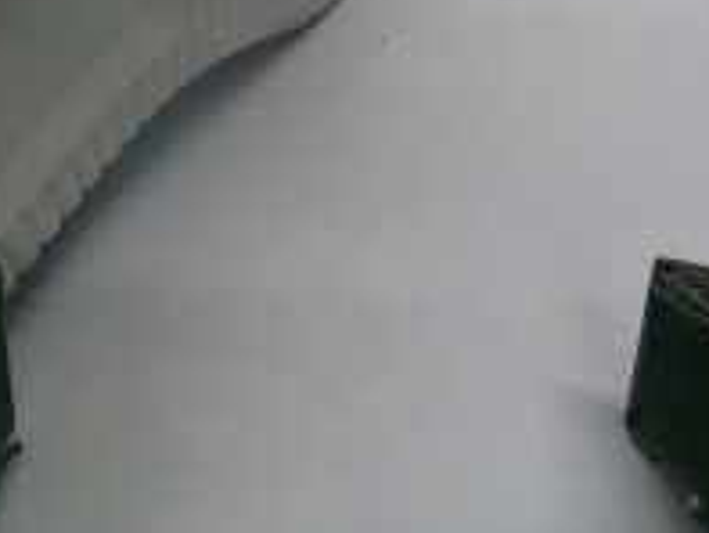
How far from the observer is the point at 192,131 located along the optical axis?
0.14 meters

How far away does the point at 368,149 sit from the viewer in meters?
0.14

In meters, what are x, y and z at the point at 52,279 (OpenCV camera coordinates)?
(-0.047, 0.002, 0.115)

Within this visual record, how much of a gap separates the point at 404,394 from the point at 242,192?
47mm

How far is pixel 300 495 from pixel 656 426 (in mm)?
42

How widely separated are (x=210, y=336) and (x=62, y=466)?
0.090ft

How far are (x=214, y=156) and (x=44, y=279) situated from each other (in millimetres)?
39

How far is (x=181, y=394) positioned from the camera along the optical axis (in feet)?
0.34

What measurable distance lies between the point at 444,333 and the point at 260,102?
6.3 cm

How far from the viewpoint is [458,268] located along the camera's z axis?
0.13 m

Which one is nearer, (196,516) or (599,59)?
(196,516)

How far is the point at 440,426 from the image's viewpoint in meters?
0.10

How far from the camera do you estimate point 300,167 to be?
0.458 feet

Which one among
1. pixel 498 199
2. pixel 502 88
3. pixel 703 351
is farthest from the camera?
pixel 502 88

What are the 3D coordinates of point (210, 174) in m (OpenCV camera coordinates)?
(-0.026, -0.016, 0.136)

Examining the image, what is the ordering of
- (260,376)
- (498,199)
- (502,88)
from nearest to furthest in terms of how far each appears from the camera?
(260,376) → (498,199) → (502,88)

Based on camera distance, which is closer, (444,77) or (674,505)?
(674,505)

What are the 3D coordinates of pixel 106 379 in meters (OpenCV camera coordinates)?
(-0.034, 0.016, 0.104)

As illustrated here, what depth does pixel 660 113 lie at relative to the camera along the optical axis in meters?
0.16

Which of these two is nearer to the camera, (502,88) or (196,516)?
(196,516)

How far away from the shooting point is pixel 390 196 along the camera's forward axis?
13.6 cm

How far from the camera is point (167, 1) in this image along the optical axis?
0.375ft
